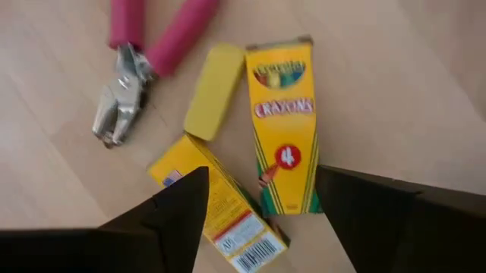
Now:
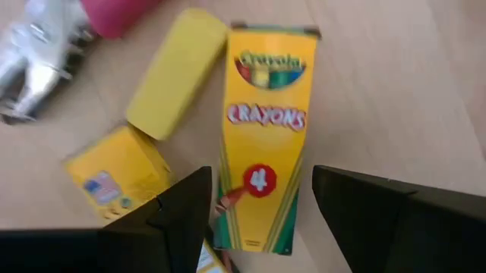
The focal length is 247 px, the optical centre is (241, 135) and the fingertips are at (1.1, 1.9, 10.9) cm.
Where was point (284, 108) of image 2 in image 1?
[295, 99]
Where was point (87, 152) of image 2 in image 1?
[162, 157]
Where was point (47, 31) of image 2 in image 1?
[126, 81]
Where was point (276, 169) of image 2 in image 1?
[299, 146]
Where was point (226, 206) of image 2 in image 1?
[266, 181]
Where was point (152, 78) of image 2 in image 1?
[197, 98]
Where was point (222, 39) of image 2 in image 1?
[241, 61]
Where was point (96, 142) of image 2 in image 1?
[166, 150]
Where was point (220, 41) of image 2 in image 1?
[240, 62]
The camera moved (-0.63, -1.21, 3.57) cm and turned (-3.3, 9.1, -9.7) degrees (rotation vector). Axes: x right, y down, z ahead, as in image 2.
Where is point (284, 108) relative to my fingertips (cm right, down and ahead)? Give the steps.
In image 1: (295, 99)
Lens distortion: small
With the camera's turn undone = (295, 99) rotated by (3.3, -9.1, 9.7) degrees = (262, 92)
Disparity in x = 262 - 284 = -22 px
Pixels from centre = 262 - 241 = 21 px
Depth = (focal length * move right - pixels from centre * move ahead) / disparity = (247 * (-0.63) - 21 * 3.57) / (-22) = (-155.61 - 74.97) / (-22) = -230.58 / (-22) = 10.5 cm
Right of the camera = (x - centre x) * depth / focal length = (284 - 241) * 10.5 / 247 = 1.8 cm
Down from the camera = (y - centre y) * depth / focal length = (108 - 135) * 10.5 / 247 = -1.1 cm
Offset = (right, down, depth) - fingertips = (1.8, -1.1, 10.5) - (1.1, 1.9, 10.9) = (0.7, -3.0, -0.4) cm
Is that point where the fingertips would close? no
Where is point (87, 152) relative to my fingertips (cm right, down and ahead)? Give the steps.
In image 1: (162, 157)
Lens distortion: small
With the camera's turn undone = (162, 157) rotated by (3.3, -9.1, 9.7) degrees = (115, 126)
Disparity in x = 115 - 87 = 28 px
Pixels from centre = 115 - 241 = -126 px
Depth = (focal length * move right - pixels from centre * move ahead) / disparity = (247 * (-0.63) - (-126) * 3.57) / 28 = (-155.61 - (-449.82)) / 28 = 294.21 / 28 = 10.5 cm
Right of the camera = (x - centre x) * depth / focal length = (87 - 241) * 10.5 / 247 = -6.5 cm
Down from the camera = (y - centre y) * depth / focal length = (152 - 135) * 10.5 / 247 = 0.7 cm
Offset = (right, down, depth) - fingertips = (-6.5, 0.7, 10.5) - (1.1, 1.9, 10.9) = (-7.6, -1.2, -0.4) cm
Is that point where the fingertips would close? no
